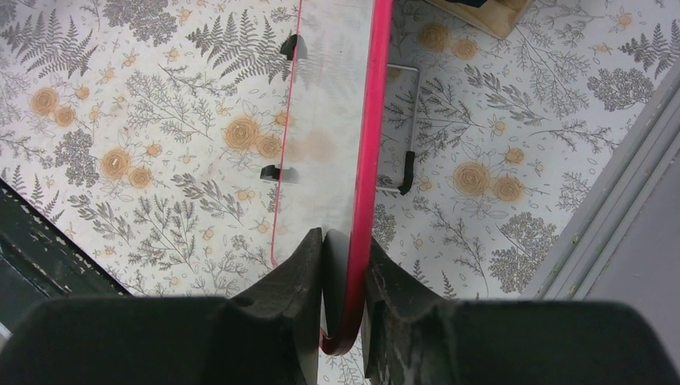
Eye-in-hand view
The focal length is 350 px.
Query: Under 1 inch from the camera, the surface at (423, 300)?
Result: No
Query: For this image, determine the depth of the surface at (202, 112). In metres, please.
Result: 0.442 metres
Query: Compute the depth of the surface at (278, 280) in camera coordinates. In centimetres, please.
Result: 9.0 centimetres
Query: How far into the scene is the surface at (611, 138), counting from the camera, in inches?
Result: 15.1 inches
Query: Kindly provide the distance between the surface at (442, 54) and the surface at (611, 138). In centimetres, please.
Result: 21.2 centimetres
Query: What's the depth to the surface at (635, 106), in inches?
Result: 15.2 inches
